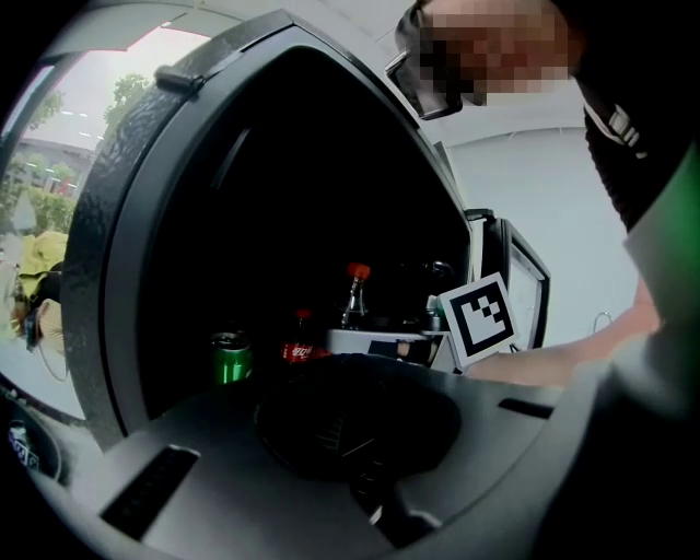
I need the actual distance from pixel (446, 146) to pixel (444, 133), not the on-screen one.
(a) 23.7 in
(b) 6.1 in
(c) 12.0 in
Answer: b
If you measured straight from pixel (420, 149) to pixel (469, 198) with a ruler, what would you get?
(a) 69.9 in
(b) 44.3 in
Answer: a
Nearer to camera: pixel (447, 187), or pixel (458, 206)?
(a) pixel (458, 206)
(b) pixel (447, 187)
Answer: b
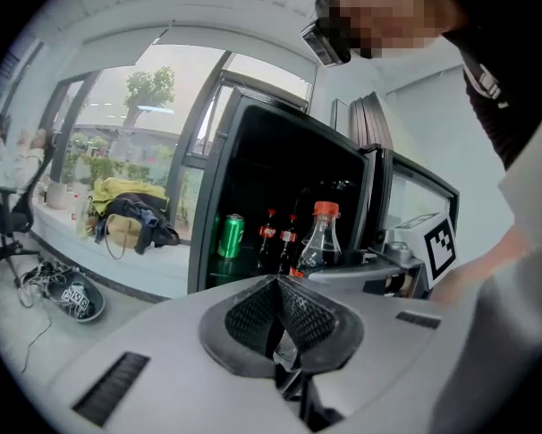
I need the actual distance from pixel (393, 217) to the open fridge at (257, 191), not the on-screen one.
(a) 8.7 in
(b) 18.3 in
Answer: b
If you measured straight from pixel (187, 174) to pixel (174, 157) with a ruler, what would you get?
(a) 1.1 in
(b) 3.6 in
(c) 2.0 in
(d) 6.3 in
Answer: d
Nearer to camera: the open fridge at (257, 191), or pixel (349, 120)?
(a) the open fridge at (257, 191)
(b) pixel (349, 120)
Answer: a
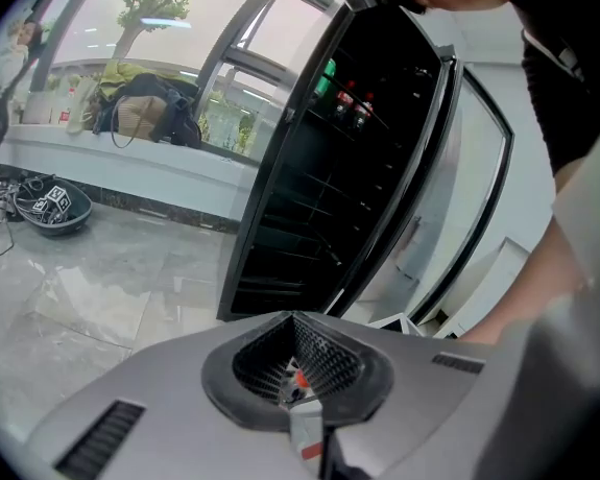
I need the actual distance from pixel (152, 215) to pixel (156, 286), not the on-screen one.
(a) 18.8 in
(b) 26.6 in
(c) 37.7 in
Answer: a
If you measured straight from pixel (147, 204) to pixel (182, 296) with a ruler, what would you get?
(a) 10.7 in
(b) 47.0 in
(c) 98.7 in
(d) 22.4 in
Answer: d
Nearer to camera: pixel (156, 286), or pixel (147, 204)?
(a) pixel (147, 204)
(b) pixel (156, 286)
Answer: b
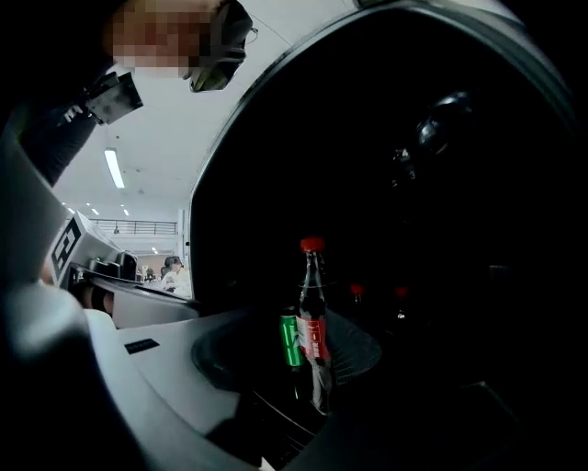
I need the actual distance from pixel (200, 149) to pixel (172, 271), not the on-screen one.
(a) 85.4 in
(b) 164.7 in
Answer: a
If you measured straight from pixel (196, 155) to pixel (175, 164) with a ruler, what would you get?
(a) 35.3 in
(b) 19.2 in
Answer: b
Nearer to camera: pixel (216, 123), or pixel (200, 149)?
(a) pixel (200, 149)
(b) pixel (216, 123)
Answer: b
